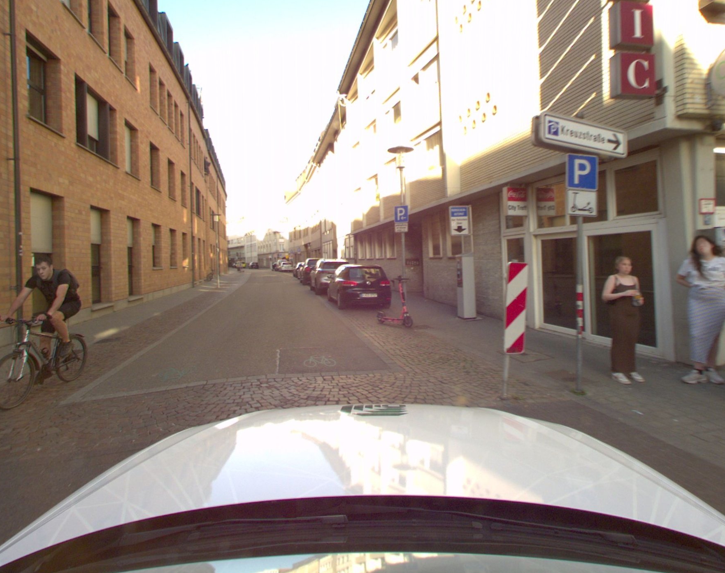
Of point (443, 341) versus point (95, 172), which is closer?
point (443, 341)

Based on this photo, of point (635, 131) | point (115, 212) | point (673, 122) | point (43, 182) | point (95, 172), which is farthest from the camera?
point (115, 212)

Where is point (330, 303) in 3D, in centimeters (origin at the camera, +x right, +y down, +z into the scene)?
(-117, 60, 1452)

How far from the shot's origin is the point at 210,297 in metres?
19.0

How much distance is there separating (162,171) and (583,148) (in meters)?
20.4

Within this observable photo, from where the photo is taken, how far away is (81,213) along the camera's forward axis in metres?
11.8

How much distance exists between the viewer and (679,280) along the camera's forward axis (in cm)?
512

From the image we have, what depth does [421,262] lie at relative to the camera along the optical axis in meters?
17.9

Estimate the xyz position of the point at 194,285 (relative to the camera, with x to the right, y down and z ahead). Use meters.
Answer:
(-11.02, -0.12, 26.48)

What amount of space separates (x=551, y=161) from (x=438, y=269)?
22.3ft

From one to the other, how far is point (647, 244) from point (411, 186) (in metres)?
9.32

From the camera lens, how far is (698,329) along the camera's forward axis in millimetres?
4821

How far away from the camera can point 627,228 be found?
6.20 meters

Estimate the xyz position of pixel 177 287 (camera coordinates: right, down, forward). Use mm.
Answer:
(-10410, -10, 22748)

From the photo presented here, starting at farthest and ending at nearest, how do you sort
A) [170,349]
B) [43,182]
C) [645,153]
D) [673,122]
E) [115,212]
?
[115,212]
[43,182]
[170,349]
[645,153]
[673,122]

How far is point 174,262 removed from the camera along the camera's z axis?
22735 millimetres

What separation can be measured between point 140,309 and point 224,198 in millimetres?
47367

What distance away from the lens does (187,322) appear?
11.4 meters

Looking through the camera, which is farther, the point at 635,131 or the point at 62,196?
the point at 62,196

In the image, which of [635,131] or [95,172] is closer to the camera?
[635,131]

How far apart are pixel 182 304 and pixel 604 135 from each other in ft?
52.6

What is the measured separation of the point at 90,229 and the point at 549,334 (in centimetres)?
1321

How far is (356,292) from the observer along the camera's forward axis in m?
12.5
